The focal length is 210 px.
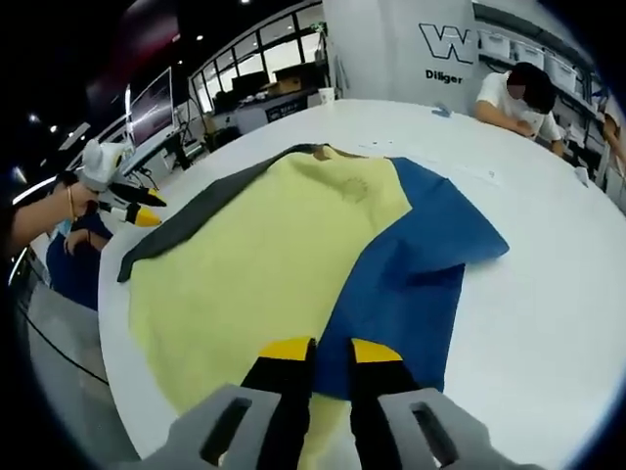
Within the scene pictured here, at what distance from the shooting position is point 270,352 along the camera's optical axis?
0.090m

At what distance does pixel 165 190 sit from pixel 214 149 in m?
2.141

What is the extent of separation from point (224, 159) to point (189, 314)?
0.437m

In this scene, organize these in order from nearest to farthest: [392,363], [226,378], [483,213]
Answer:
[392,363], [226,378], [483,213]

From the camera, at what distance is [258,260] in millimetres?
195

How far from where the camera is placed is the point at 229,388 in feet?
0.193

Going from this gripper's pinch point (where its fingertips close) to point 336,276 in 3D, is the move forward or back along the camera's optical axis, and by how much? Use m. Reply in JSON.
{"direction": "forward", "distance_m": 0.040}

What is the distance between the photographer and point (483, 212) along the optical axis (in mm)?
198

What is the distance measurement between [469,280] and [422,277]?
49 mm

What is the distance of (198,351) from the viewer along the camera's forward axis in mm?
136

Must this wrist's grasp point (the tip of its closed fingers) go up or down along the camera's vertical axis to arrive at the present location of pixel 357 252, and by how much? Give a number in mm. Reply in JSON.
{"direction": "up", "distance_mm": 50}

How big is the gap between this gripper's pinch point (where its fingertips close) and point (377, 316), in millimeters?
25

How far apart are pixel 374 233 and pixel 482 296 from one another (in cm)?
11.7

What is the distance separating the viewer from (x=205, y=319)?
0.514ft

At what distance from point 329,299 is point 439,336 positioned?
89 millimetres

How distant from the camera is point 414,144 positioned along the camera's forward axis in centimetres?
35.0

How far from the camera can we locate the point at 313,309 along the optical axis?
15.2cm

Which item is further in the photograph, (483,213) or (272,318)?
(483,213)

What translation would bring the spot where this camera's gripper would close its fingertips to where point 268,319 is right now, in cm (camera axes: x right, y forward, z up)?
(-5.6, 2.4, -0.3)

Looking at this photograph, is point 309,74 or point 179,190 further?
point 309,74

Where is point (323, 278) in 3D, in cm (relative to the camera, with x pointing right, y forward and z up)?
(-0.2, 16.9, -2.7)

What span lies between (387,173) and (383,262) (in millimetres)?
125

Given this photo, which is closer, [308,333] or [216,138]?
[308,333]

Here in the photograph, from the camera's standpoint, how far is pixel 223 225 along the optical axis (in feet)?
0.806

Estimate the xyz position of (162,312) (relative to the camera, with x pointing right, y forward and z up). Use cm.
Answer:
(-17.7, 16.6, -7.3)

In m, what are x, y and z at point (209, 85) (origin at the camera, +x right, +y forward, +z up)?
(-3.048, 3.577, 4.226)

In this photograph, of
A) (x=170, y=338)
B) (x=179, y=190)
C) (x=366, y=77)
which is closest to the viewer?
(x=170, y=338)
